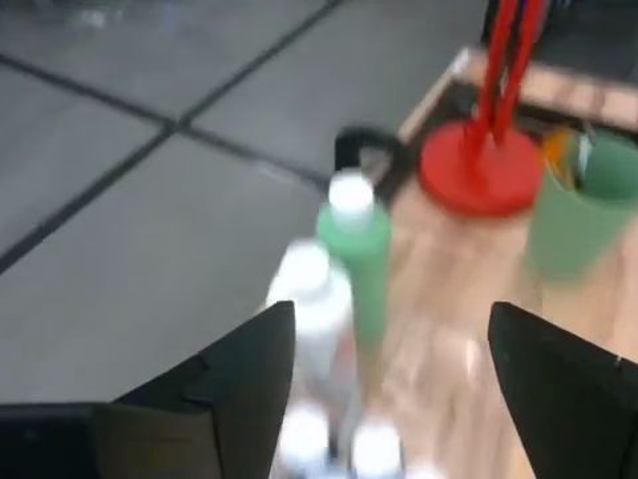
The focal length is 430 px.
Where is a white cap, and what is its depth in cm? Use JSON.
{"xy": [351, 186], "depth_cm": 27.1}
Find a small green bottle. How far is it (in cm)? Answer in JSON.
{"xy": [354, 221], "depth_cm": 26.9}
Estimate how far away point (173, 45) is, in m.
2.440
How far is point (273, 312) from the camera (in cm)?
9.4
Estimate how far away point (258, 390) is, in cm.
7.3
